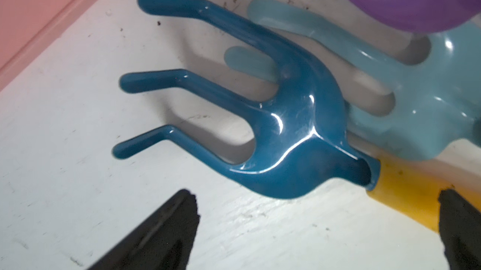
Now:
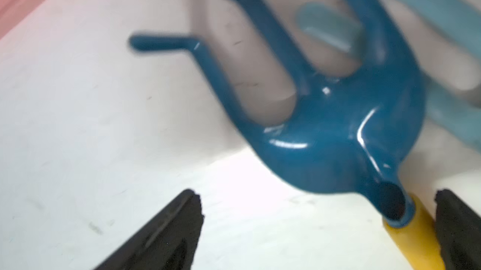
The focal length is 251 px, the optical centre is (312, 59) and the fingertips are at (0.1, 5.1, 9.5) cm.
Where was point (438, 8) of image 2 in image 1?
[335, 42]
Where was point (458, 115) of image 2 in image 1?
[367, 124]
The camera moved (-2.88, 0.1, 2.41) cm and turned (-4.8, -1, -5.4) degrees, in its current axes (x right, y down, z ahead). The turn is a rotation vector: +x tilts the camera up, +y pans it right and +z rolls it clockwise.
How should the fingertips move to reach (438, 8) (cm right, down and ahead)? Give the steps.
In image 1: (335, 42)
Lens distortion: small
Corrected for the turn = (335, 42) rotated by (4.8, 1, 5.4) degrees = (342, 23)
Shift in x = 342 − 438 = -96 px
Pixels from centre = 342 − 312 = 30 px
Depth = (focal length × move right − pixels from centre × move ahead) ÷ shift = (251 × (-2.88) − 30 × 2.41) ÷ (-96) = (-722.88 − 72.3) ÷ (-96) = -795.18 ÷ (-96) = 8.3 cm
Right of the camera = (x − centre x) × depth ÷ focal length = (438 − 312) × 8.3 ÷ 251 = 4.2 cm
Down from the camera = (y − centre y) × depth ÷ focal length = (8 − 59) × 8.3 ÷ 251 = -1.7 cm
Offset = (right, down, depth) − fingertips = (4.2, -1.7, 8.3) − (0.1, 5.1, 9.5) = (4.1, -6.8, -1.2) cm
If I closed now, would that point be between the fingertips? no
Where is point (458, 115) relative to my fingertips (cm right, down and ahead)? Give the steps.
In image 1: (367, 124)
Lens distortion: small
Corrected for the turn = (367, 124) rotated by (4.8, 1, 5.4) degrees = (365, 107)
Shift in x = 365 − 458 = -93 px
Pixels from centre = 365 − 312 = 53 px
Depth = (focal length × move right − pixels from centre × move ahead) ÷ shift = (251 × (-2.88) − 53 × 2.41) ÷ (-93) = (-722.88 − 127.73) ÷ (-93) = -850.61 ÷ (-93) = 9.1 cm
Right of the camera = (x − centre x) × depth ÷ focal length = (458 − 312) × 9.1 ÷ 251 = 5.3 cm
Down from the camera = (y − centre y) × depth ÷ focal length = (115 − 59) × 9.1 ÷ 251 = 2.0 cm
Offset = (right, down, depth) − fingertips = (5.3, 2.0, 9.1) − (0.1, 5.1, 9.5) = (5.2, -3.1, -0.4) cm
If I closed now, would that point be between the fingertips? no
